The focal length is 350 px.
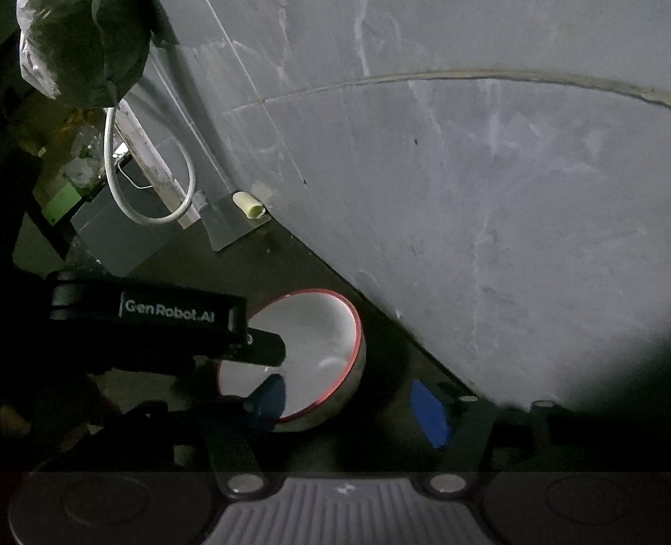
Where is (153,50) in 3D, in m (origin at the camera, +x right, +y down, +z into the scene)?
(-0.277, -0.343, 0.390)

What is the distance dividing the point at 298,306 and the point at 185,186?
2.071 feet

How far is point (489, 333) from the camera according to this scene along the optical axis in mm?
101

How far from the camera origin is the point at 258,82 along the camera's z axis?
0.148 m

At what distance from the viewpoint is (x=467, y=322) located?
4.38 inches

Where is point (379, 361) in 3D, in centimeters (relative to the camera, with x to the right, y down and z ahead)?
(2.2, 4.4, 16.7)

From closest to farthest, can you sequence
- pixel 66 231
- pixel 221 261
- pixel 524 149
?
pixel 524 149 → pixel 221 261 → pixel 66 231

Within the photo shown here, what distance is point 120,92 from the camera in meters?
0.365

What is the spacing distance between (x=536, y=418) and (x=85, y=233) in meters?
1.212

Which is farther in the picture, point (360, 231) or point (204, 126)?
point (204, 126)

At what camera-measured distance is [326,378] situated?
0.158 meters

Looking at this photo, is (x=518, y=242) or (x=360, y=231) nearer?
(x=518, y=242)

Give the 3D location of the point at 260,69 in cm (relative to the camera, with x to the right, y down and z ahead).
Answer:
(-3.4, -9.2, 13.4)

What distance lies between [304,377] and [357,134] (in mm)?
114

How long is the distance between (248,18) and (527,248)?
129mm

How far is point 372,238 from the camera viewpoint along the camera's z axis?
0.147 m

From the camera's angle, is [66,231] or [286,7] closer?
[286,7]

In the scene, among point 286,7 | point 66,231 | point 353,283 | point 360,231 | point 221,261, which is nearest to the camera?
point 286,7

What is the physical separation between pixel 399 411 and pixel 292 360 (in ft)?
0.197

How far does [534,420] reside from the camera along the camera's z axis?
7.2 centimetres

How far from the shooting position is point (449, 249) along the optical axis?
3.77 inches

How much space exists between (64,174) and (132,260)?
36.95 inches

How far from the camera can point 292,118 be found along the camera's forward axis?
0.141 m
